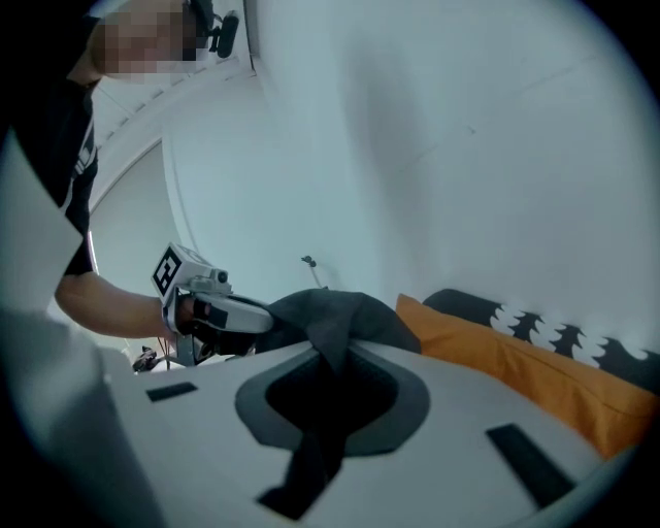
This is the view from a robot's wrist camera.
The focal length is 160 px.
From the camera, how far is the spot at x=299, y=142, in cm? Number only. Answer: 75.6
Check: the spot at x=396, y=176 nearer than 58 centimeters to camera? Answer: Yes
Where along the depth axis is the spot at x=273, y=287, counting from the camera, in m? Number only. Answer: 1.066
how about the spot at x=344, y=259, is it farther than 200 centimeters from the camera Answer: No
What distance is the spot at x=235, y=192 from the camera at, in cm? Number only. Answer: 93.6
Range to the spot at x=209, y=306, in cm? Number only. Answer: 13.9
